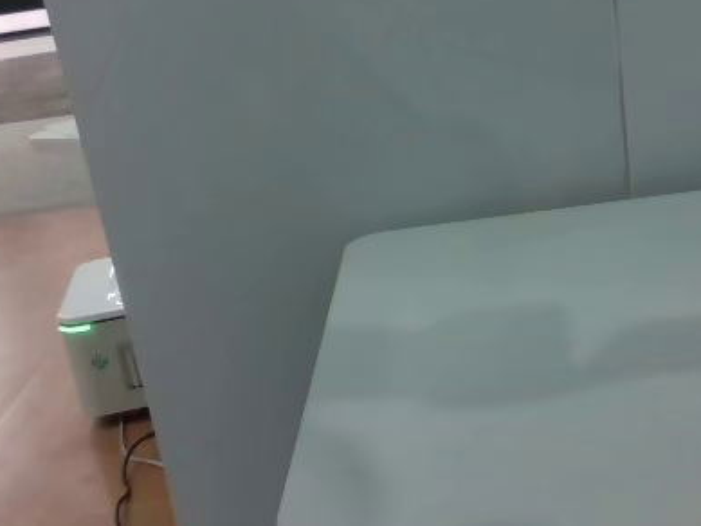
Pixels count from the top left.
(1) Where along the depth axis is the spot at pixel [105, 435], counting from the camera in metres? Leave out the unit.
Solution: 2.078
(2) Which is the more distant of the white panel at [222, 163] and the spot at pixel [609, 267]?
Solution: white panel at [222, 163]
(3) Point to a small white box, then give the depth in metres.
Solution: [96, 332], 2.078 meters
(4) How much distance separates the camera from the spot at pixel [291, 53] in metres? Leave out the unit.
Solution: 0.735
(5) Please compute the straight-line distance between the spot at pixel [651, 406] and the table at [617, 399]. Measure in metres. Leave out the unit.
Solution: 0.017
